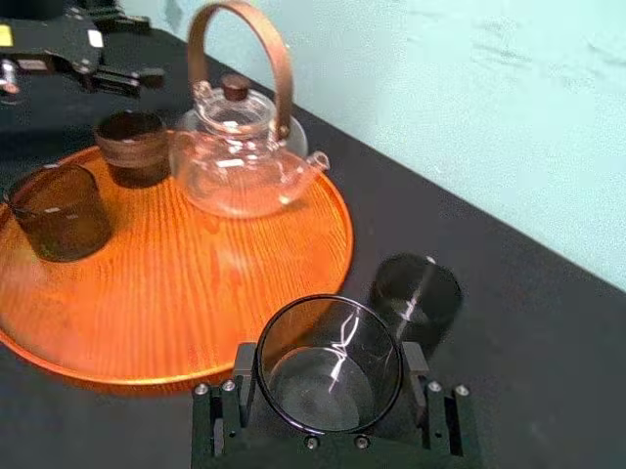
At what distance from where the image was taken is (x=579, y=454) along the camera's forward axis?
0.258 metres

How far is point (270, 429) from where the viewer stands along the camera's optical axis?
252 millimetres

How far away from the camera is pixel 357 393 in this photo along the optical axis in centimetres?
19.4

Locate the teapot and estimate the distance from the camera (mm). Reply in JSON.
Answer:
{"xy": [244, 161], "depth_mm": 352}

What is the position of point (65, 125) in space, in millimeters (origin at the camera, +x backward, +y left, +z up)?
(-502, 330, 152)

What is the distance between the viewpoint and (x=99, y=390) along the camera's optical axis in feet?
0.842

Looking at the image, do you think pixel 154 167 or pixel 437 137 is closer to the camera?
pixel 154 167

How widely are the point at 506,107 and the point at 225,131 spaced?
282 millimetres

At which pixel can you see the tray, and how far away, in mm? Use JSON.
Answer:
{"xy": [196, 294], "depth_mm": 321}

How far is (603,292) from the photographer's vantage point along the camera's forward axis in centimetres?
36.9

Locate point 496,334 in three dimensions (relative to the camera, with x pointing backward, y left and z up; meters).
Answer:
(-0.323, -0.153, -0.080)

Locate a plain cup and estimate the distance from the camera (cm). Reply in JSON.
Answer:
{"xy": [60, 209], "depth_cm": 29.7}

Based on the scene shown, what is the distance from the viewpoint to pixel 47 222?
0.981 ft

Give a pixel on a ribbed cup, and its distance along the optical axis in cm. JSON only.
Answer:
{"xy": [132, 148], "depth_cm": 37.8}

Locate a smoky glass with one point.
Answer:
[314, 389]

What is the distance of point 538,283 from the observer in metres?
0.371

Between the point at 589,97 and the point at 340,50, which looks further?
the point at 340,50

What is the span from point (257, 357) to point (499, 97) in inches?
14.35

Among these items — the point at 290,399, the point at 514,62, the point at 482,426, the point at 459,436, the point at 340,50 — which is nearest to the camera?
the point at 459,436

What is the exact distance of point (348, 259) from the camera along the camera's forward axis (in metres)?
0.347

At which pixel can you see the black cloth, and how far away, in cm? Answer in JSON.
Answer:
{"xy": [529, 322], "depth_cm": 33.5}

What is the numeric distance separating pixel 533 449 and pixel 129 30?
0.522 m

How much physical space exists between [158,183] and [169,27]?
561 mm
